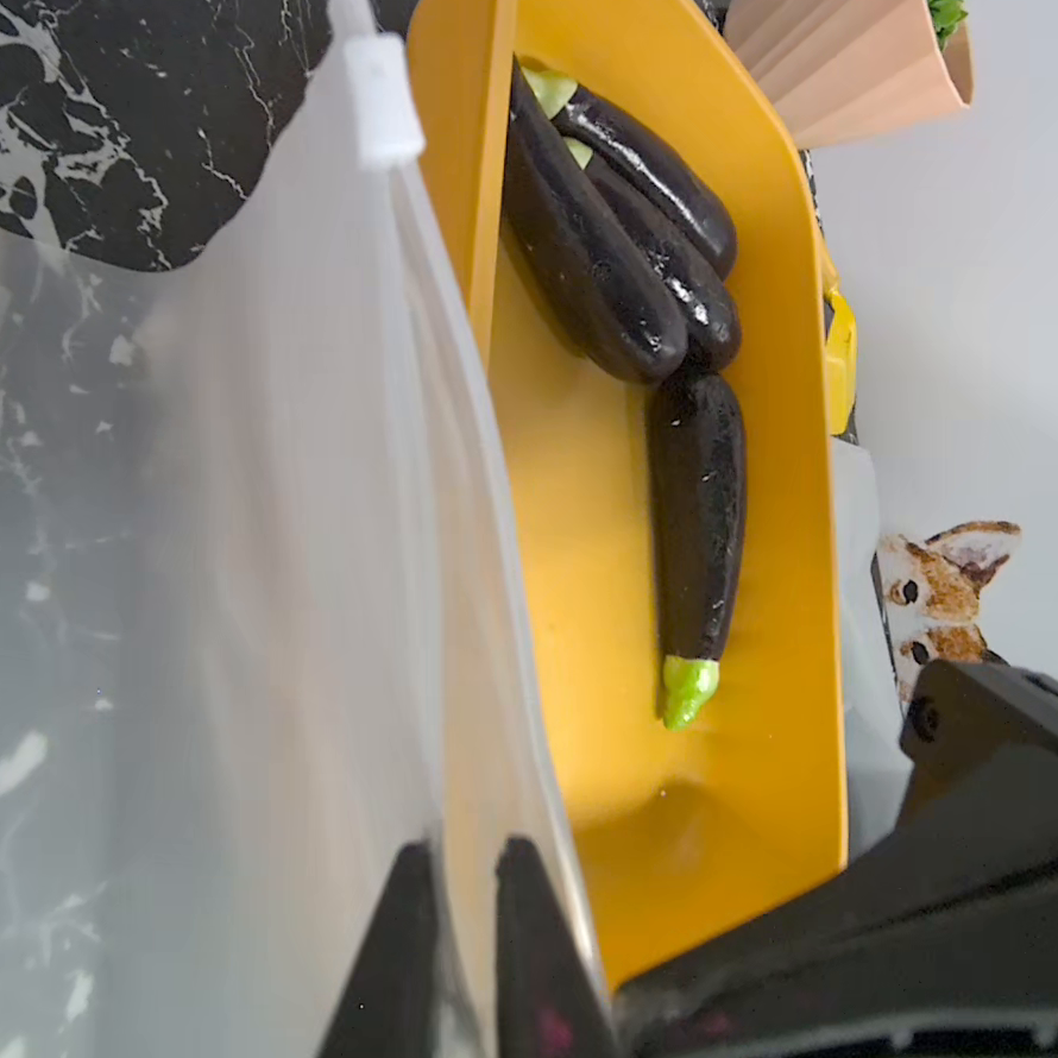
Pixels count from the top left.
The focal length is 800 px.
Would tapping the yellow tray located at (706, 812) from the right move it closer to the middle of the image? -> Yes.
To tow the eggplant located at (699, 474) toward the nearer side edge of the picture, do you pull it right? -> Yes.
